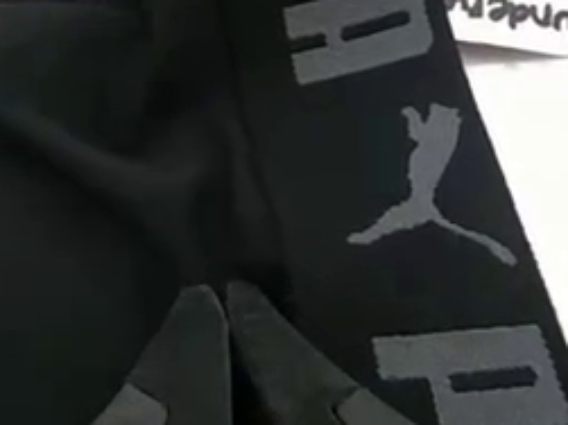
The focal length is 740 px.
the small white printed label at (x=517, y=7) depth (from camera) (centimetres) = 15
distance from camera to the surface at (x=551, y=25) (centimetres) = 15
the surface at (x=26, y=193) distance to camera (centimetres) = 14
